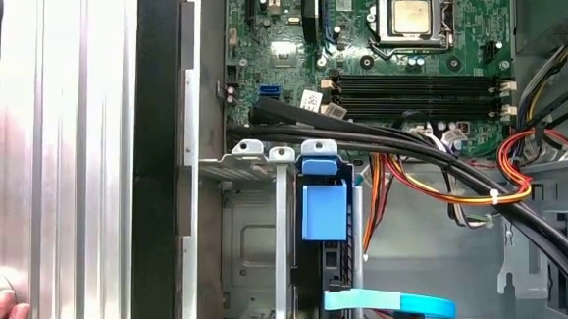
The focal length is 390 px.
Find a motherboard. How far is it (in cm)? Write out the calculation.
Position in the image: (390, 37)
Edge pixels: (227, 53), (510, 53)
Size in pixels = 510 − 227 = 283 px
Real size ≈ 24.4 cm
Depth = focal length × real size ÷ size in pixels = 390 × 24.4 ÷ 283 = 33.6 cm
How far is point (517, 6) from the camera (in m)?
0.34
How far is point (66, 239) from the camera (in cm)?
34.0
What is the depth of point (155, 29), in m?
0.17
